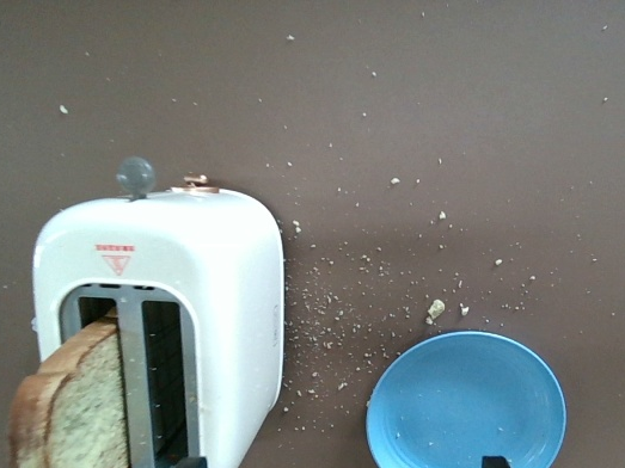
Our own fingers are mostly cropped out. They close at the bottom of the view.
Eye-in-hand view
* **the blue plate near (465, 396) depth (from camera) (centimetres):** 47
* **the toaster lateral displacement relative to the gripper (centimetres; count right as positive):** -11
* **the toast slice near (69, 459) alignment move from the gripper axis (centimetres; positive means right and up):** [-17, -4]
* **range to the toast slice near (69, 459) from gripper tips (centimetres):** 20
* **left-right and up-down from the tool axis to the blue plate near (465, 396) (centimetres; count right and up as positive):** [10, -7]
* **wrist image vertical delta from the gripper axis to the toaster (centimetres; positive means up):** 7
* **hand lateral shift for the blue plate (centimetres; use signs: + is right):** 10
